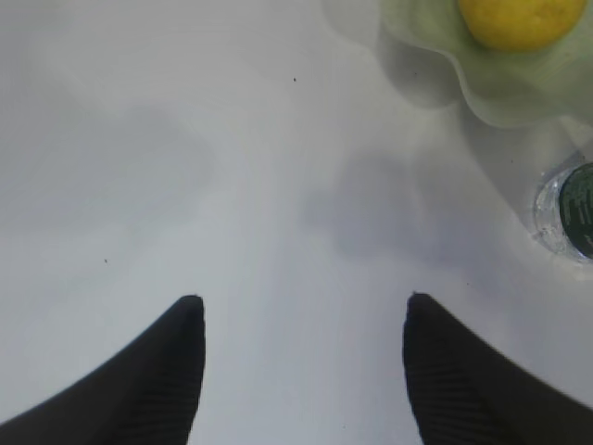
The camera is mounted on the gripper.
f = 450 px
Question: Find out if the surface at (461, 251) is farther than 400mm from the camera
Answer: No.

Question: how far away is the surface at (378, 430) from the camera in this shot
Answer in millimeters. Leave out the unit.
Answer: 248

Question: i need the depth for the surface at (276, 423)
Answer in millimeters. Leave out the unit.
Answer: 245

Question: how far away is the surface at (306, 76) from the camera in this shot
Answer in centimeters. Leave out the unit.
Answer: 27.3

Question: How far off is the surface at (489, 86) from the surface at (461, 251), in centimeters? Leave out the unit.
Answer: 10.0

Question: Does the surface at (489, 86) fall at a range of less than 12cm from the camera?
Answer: No.

